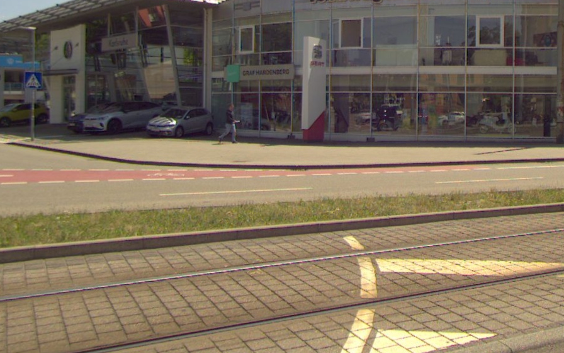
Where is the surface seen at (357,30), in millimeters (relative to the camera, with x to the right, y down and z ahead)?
(4055, -7565, 32815)

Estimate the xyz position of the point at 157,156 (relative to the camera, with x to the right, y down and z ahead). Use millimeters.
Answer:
(-3760, -619, 19782)

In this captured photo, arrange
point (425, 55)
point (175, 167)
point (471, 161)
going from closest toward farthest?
point (175, 167) → point (471, 161) → point (425, 55)

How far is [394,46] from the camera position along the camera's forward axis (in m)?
28.4

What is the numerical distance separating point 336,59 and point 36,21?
24977 mm

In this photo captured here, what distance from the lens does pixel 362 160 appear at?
1852cm

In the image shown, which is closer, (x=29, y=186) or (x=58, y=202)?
(x=58, y=202)

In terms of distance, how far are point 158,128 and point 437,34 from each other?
47.4 ft

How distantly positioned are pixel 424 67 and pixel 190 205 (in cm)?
2137

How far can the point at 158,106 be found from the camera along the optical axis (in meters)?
35.8

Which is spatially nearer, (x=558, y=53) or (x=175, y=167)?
(x=175, y=167)

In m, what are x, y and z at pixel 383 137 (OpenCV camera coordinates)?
(4.57, -1.64, 27.54)

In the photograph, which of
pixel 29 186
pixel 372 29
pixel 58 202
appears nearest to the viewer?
pixel 58 202

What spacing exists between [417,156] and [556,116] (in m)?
10.4

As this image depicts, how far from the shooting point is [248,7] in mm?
32805

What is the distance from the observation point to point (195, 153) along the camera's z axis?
21.2 metres

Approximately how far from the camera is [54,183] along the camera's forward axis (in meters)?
12.7

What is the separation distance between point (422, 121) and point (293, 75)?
750 centimetres

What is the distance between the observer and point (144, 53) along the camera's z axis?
38.3 metres

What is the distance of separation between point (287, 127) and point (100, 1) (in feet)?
45.8

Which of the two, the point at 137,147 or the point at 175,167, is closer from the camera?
the point at 175,167

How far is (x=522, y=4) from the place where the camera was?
27713mm

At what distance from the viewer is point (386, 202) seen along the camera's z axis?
8.53 meters
